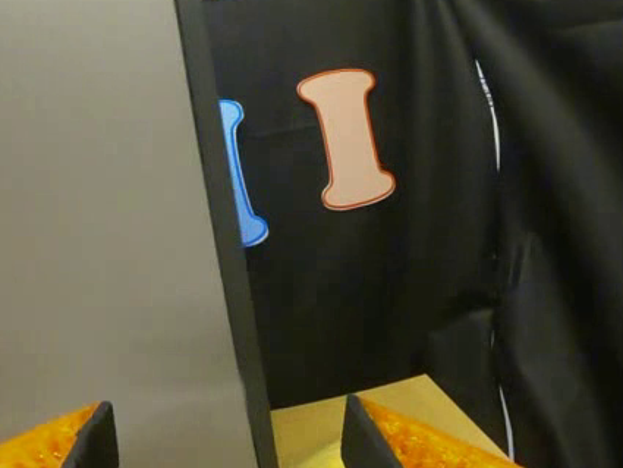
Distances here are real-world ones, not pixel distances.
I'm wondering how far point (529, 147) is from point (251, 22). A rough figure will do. ~593 millimeters
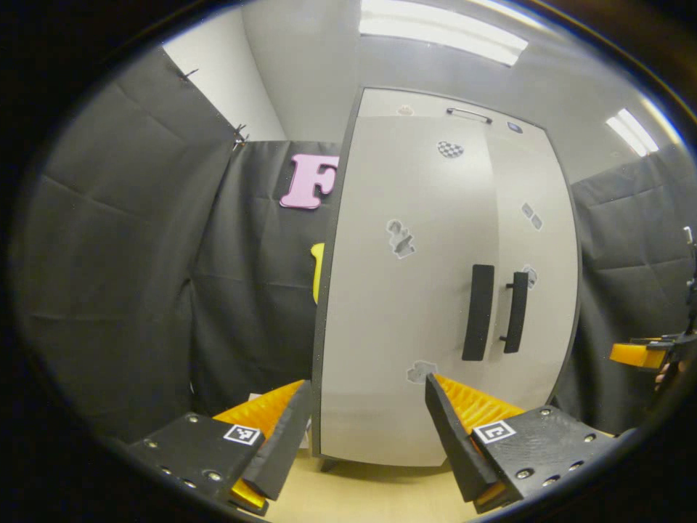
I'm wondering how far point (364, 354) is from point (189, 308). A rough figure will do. ~812 millimeters
